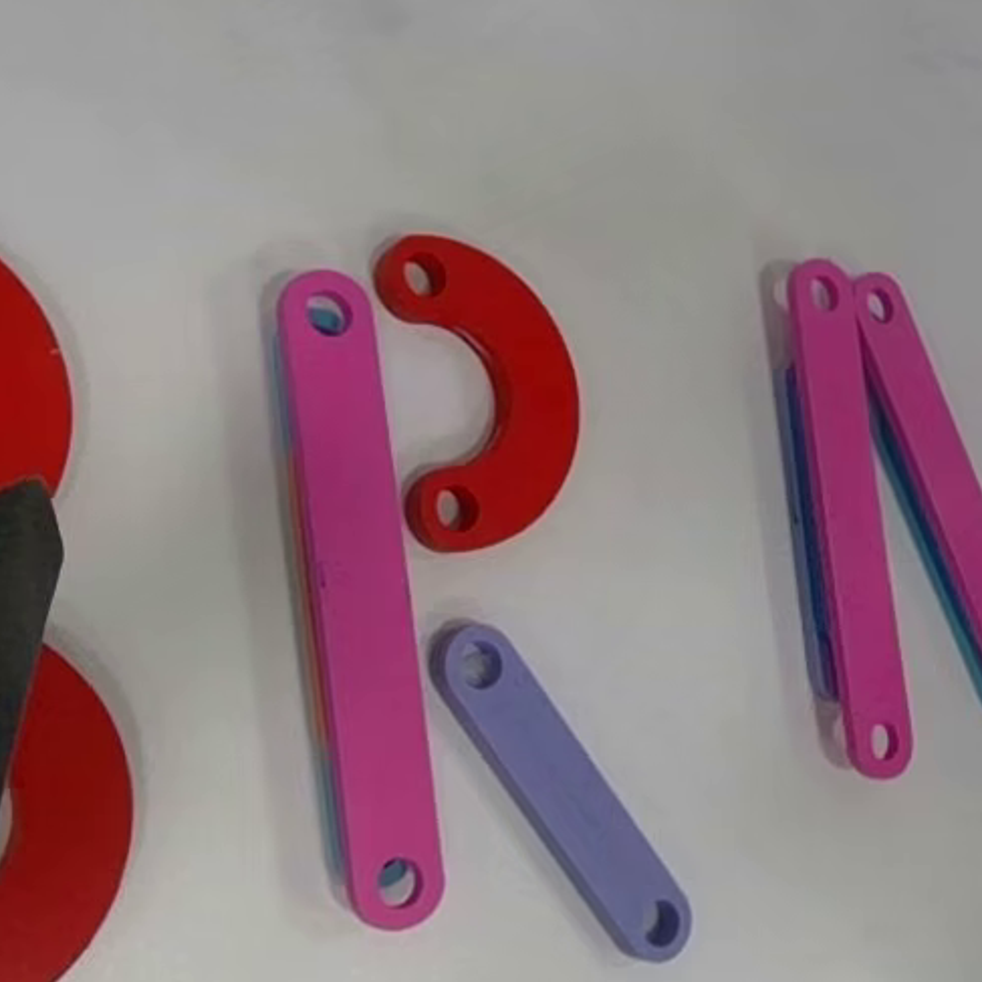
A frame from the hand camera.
Operator: Turn the image a quarter turn anticlockwise: which of the pink bar at 329,359 or the short purple plastic bar at 482,676 is then nearer the left-hand edge?
Robot: The pink bar
Operator: Is the pink bar at 329,359's center x pixel coordinate less than the short purple plastic bar at 482,676's?
Robot: Yes
Operator: On a slide of this picture viewed from its reverse side, which way from the short purple plastic bar at 482,676 is the pink bar at 329,359, right or left?
Robot: Right
